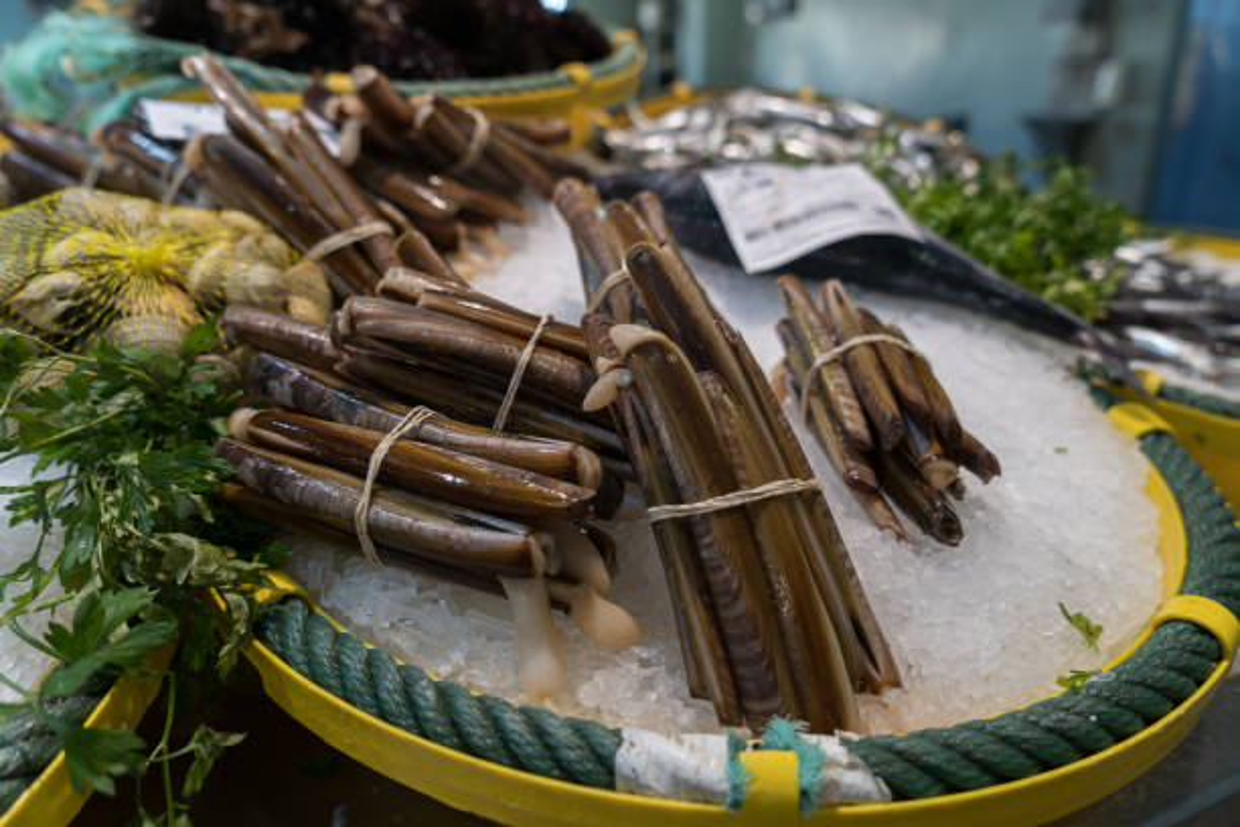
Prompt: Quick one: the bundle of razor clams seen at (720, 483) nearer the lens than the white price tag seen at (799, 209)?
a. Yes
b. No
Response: a

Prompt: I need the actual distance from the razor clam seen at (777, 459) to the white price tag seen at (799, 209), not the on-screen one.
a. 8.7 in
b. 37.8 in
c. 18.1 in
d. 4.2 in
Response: a

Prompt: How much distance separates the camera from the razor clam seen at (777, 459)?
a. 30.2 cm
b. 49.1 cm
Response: a

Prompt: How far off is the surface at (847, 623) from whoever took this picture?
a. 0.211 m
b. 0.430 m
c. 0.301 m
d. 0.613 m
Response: c

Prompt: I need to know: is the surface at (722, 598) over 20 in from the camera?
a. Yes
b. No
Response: b

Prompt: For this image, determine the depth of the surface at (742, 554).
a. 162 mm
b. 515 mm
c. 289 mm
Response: c

